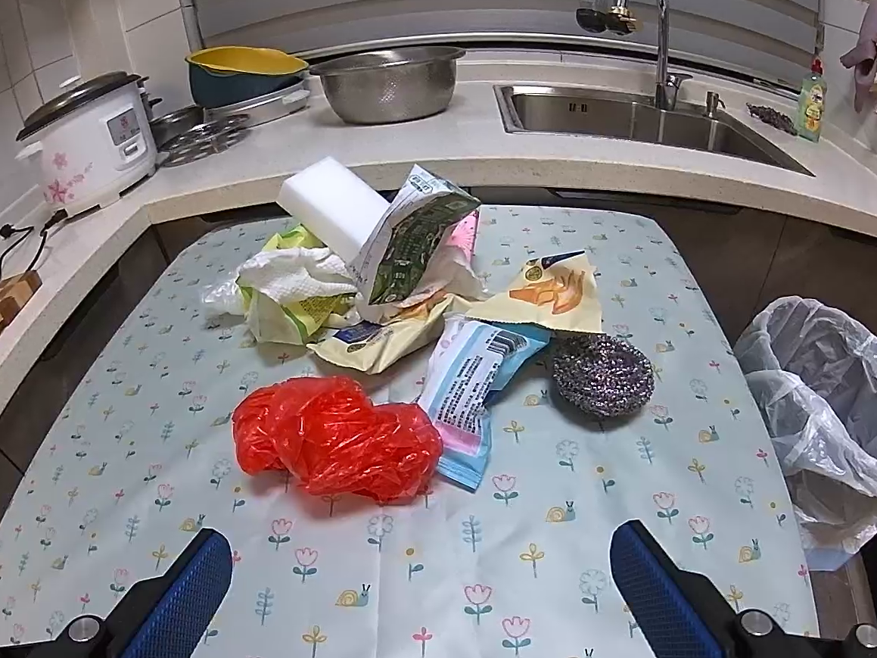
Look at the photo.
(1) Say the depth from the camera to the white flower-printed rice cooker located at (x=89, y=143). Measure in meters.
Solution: Roughly 0.547 m from the viewpoint.
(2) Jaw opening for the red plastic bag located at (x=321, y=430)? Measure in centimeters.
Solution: Probably around 7.3 cm.
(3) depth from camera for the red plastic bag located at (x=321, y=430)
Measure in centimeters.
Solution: 26.1 cm.
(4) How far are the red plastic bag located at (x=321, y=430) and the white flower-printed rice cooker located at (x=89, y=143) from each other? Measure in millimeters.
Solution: Around 709 mm, point to point.
